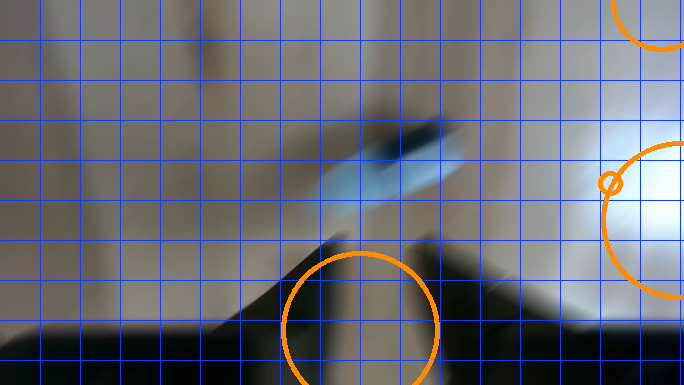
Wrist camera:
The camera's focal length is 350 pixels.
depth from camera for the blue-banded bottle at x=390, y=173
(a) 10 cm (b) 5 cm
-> a
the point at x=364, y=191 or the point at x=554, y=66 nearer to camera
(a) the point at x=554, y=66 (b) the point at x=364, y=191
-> b
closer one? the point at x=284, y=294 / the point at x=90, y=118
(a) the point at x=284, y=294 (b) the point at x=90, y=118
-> a
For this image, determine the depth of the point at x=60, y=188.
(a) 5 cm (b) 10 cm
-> b
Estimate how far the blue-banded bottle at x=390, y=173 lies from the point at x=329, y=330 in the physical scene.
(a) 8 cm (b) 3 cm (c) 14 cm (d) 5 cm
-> d
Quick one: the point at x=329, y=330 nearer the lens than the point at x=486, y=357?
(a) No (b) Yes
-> a
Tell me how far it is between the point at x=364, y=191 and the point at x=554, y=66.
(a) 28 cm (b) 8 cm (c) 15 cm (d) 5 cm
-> b
